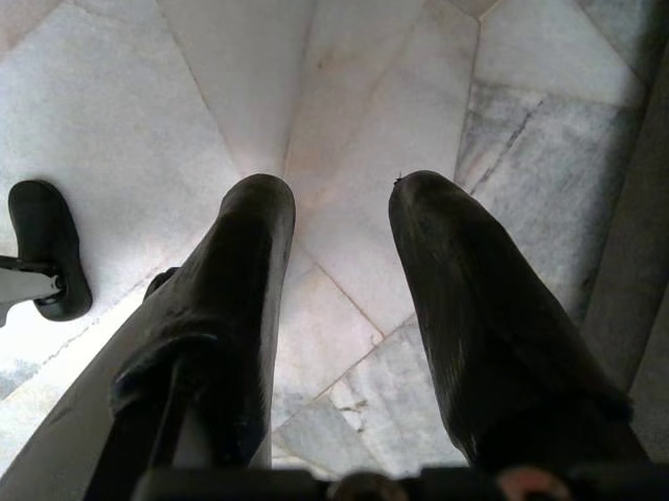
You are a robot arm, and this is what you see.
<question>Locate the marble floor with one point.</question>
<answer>(137,104)</answer>
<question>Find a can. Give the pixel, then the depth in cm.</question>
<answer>I don't see a can.</answer>
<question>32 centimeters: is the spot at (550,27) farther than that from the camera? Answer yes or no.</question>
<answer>Yes.</answer>
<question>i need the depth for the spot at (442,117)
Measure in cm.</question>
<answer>60.3 centimeters.</answer>
